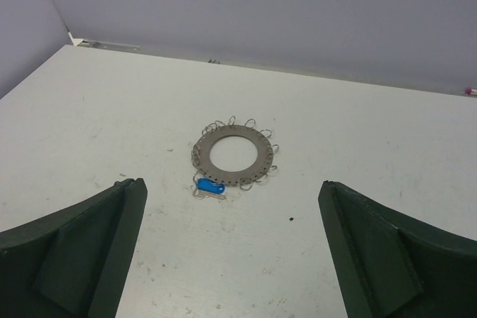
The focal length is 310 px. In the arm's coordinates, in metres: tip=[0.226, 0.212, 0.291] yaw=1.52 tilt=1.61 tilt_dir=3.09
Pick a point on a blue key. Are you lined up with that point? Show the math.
Blue key: at (205, 184)
Spot straight below the gripper: below the image
Error right in the image ≈ -0.068 m
Error up in the image ≈ 0.207 m
Image right, in the arm's axes = (cos(yaw), sin(yaw)) = (cos(1.52), sin(1.52)) = (0.051, 0.999)
Image up, in the arm's axes = (-sin(yaw), cos(yaw)) = (-0.999, 0.051)
Move = error right × image right + error up × image up = -0.068 × (0.051, 0.999) + 0.207 × (-0.999, 0.051) = (-0.210, -0.057) m
New position = tip + move = (0.226, 0.212) + (-0.210, -0.057) = (0.016, 0.155) m
Distance to move = √((-0.210)² + (-0.057)²) = 0.218 m
Lined up (within 0.02 m)? 0.218 ≥ 0.02, so no
